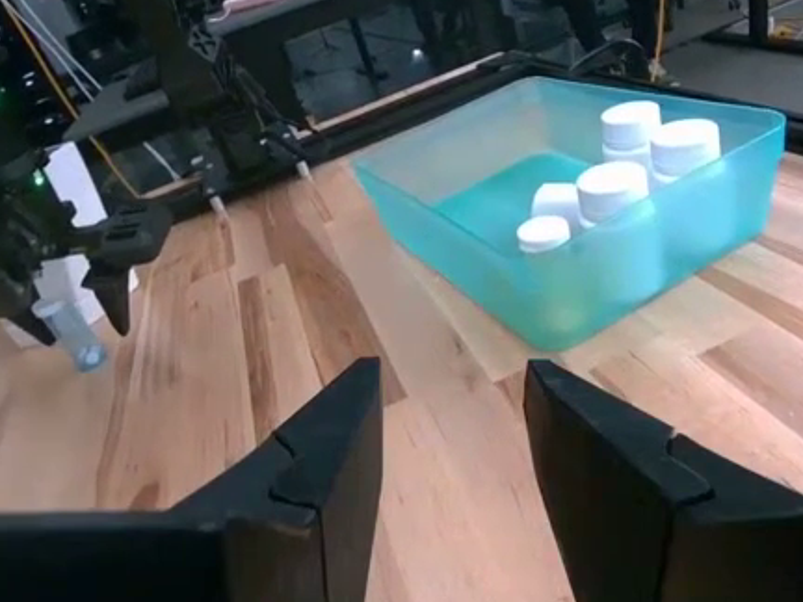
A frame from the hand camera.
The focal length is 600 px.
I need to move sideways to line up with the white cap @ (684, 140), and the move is 14.4 cm to the right.
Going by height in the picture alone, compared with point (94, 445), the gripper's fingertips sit higher.
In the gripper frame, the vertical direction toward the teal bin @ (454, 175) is down.
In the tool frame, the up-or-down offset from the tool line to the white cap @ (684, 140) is 1.1 cm up.
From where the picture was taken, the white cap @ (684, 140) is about 33.2 cm away.
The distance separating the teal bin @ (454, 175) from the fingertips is 44.5 cm.
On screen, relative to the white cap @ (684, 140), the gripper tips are lower.
